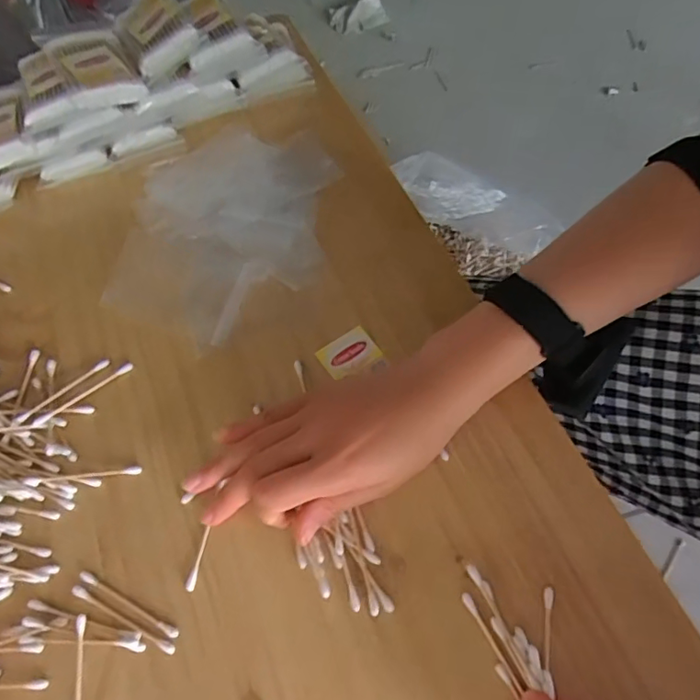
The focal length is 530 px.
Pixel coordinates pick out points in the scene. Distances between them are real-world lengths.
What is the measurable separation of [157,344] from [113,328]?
1.52 inches

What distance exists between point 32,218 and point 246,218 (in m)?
0.198

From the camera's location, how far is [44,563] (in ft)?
1.047

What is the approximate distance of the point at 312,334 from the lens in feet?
1.243

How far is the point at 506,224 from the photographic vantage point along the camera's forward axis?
1008mm

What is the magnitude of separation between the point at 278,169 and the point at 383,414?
0.828 feet

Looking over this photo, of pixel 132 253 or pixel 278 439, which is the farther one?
pixel 132 253

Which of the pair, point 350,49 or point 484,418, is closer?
point 484,418

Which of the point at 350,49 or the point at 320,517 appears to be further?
the point at 350,49

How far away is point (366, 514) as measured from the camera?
1.057ft

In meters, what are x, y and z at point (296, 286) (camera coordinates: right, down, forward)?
(-0.040, -0.048, 0.396)

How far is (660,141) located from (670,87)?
12.8 centimetres

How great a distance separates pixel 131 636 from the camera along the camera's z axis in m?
0.298

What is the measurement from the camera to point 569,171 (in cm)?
157.8

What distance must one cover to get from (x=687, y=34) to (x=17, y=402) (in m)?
1.544

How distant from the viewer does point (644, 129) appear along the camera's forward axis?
1444 mm

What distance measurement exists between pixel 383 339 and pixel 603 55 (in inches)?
58.27

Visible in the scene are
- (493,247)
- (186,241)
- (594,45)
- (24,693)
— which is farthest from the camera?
(594,45)

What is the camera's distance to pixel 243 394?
36.7 cm

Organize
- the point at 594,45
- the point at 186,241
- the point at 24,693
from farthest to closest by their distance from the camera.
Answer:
the point at 594,45
the point at 186,241
the point at 24,693

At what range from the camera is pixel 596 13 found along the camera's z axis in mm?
1272

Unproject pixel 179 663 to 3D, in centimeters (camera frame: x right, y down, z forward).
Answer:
(-9.4, 17.4, 29.3)

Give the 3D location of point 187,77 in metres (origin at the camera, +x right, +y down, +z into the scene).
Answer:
(-0.142, -0.238, 0.463)
